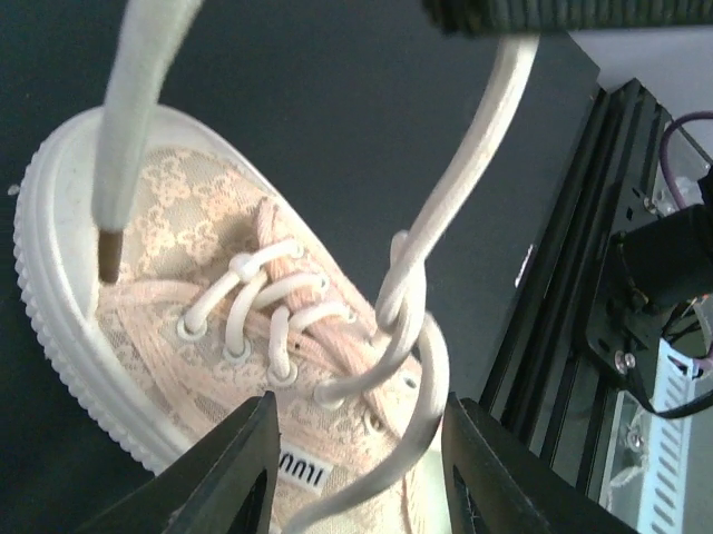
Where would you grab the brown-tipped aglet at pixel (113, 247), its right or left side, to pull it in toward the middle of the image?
right
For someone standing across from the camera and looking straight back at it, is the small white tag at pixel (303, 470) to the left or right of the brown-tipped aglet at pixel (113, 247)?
left
